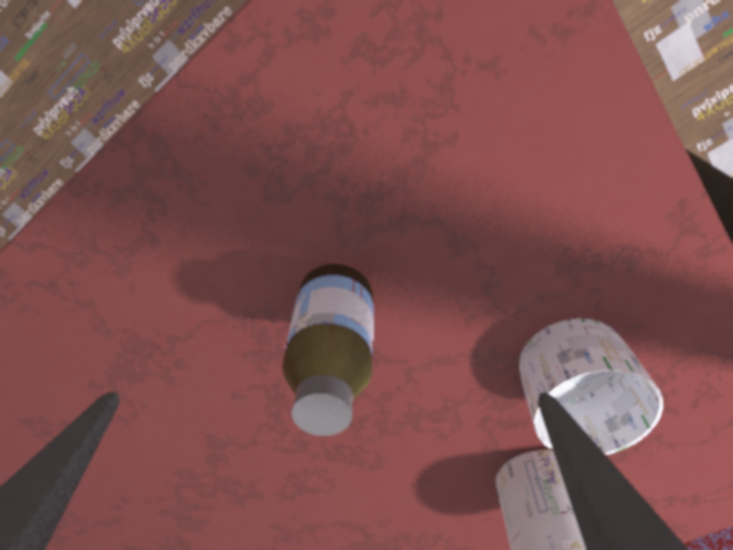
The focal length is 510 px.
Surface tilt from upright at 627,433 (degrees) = 1
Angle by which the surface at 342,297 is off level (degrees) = 90
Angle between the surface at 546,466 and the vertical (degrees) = 0
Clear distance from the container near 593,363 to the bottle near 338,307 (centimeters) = 11
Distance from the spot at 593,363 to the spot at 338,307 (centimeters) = 16
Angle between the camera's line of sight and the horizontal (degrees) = 58
